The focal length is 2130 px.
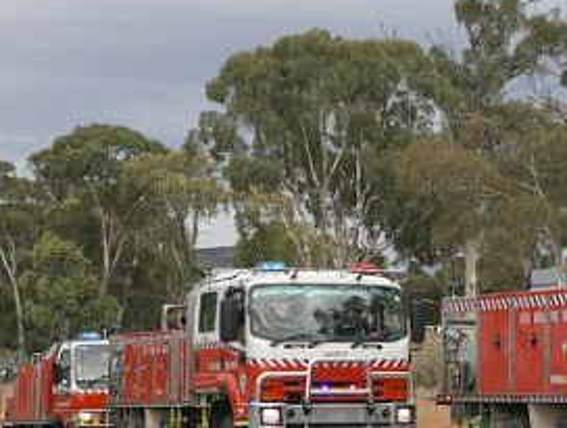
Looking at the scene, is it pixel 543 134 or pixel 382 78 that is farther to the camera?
pixel 382 78

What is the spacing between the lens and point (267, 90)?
70.8m

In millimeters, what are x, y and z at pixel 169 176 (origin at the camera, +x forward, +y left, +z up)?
(71896, 3806, 1256)

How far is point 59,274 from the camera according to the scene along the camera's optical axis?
78.8 m

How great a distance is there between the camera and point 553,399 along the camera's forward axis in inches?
774

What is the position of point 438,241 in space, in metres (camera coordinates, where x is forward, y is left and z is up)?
(60.00, -4.38, -0.76)

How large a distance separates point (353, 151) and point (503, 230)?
12.6 m

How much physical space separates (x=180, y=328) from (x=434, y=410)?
21639mm

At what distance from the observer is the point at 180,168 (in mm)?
73202

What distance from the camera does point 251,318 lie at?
86.3 feet

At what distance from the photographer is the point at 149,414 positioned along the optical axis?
102ft

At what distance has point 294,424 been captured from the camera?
2603cm

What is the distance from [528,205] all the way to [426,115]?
14.2 m

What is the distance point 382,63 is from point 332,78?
5.66ft

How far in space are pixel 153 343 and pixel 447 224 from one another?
30.2 metres

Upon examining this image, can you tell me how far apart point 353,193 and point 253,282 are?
45138mm

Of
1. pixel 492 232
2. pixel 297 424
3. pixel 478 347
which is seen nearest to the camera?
pixel 478 347

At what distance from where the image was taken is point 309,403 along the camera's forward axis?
26057 millimetres

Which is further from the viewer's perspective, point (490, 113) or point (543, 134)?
point (490, 113)

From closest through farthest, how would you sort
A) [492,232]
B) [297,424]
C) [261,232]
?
[297,424]
[492,232]
[261,232]

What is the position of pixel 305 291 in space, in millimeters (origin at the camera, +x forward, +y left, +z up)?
(26514, -272, -960)

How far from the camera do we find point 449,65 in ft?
243

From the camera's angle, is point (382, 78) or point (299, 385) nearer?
point (299, 385)
